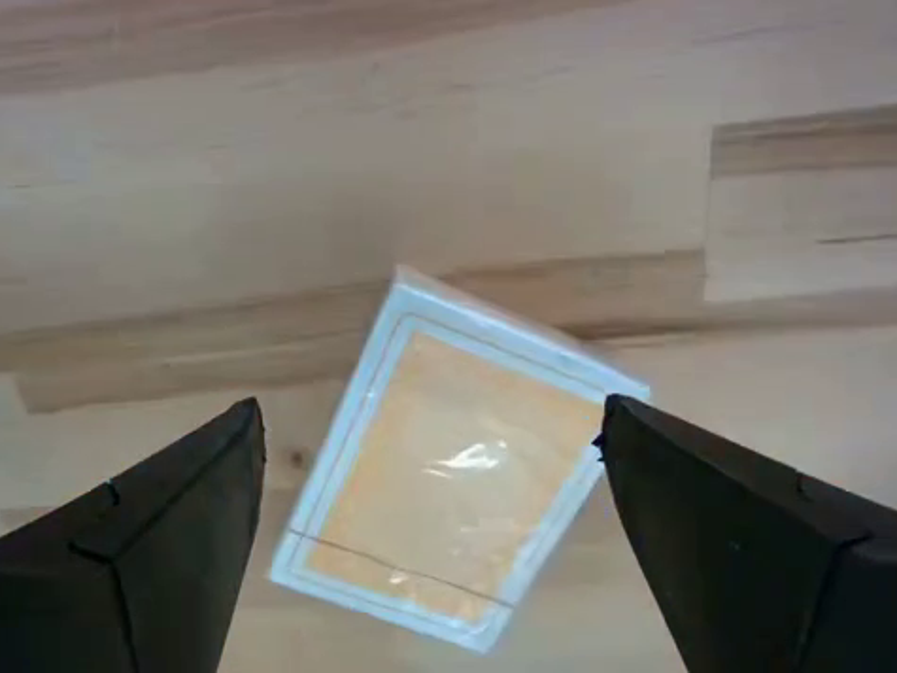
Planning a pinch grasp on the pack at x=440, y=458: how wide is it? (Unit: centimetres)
~6.6 cm
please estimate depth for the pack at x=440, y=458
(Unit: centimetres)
~15.1 cm
